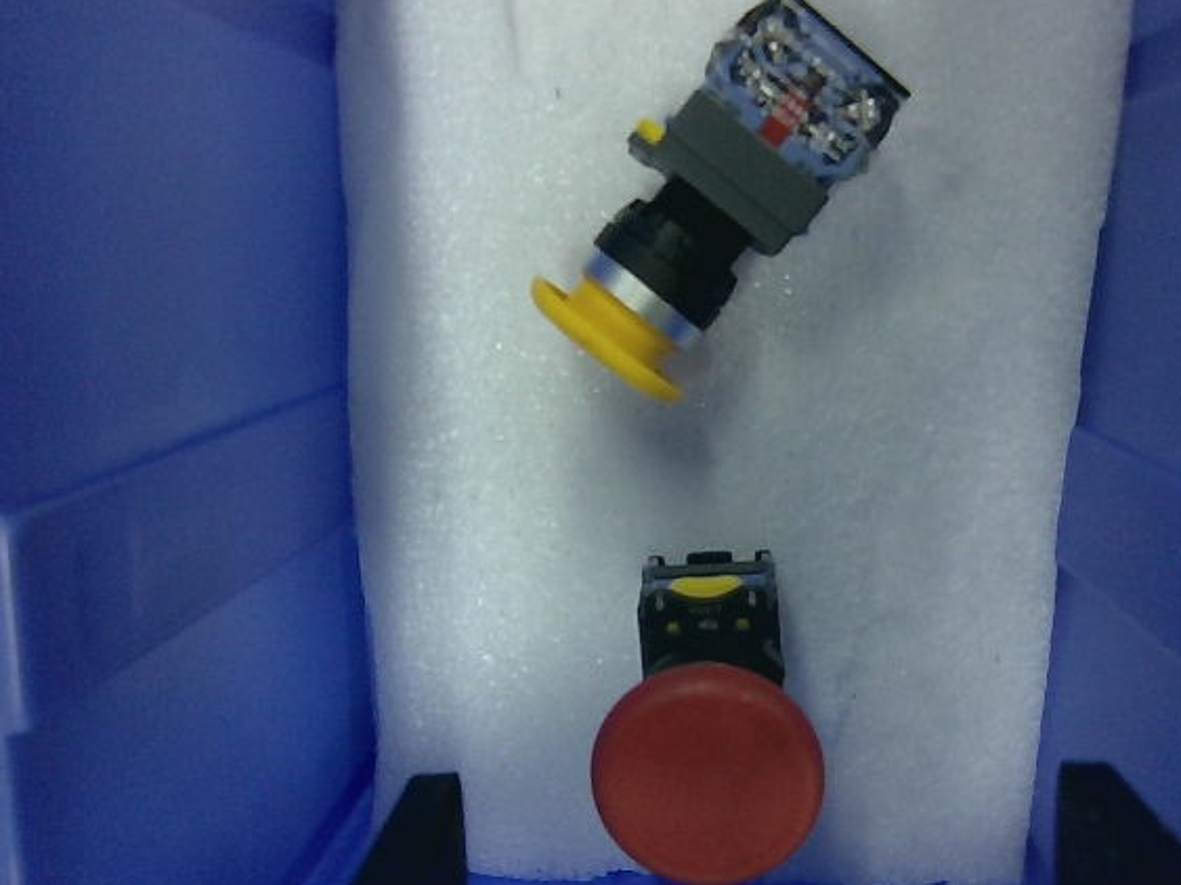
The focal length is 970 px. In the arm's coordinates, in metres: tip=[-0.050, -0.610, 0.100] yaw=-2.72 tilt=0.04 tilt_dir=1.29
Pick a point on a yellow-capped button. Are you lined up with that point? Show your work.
Yellow-capped button: at (712, 254)
Spot straight below the gripper: (752, 795)
Gap right in the image ≈ -0.006 m
Gap up in the image ≈ 0.090 m
Image right, in the arm's axes = (cos(yaw), sin(yaw)) = (cos(-2.72), sin(-2.72)) = (-0.912, -0.409)
Image up, in the arm's axes = (-sin(yaw), cos(yaw)) = (0.409, -0.912)
Move = gap right × image right + gap up × image up = -0.006 × (-0.912, -0.409) + 0.090 × (0.409, -0.912) = (0.042, -0.080) m
Goal = tip + move = (-0.050, -0.610) + (0.042, -0.080) = (-0.008, -0.690) m
Length of the move = √(0.042² + (-0.080)²) = 0.090 m
Lined up (within 0.02 m)? 0.090 ≥ 0.02, so no
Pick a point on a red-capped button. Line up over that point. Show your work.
Red-capped button: at (707, 785)
Spot straight below the gripper: (752, 795)
Gap right in the image ≈ -0.008 m
Gap up in the image ≈ 0.005 m
Image right, in the arm's axes = (cos(yaw), sin(yaw)) = (cos(-2.72), sin(-2.72)) = (-0.912, -0.409)
Image up, in the arm's axes = (-sin(yaw), cos(yaw)) = (0.409, -0.912)
Move = gap right × image right + gap up × image up = -0.008 × (-0.912, -0.409) + 0.005 × (0.409, -0.912) = (0.009, -0.001) m
Goal = tip + move = (-0.050, -0.610) + (0.009, -0.001) = (-0.041, -0.611) m
Length of the move = √(0.009² + (-0.001)²) = 0.009 m
Already lined up (within 0.02 m)? 0.009 < 0.02, so yes
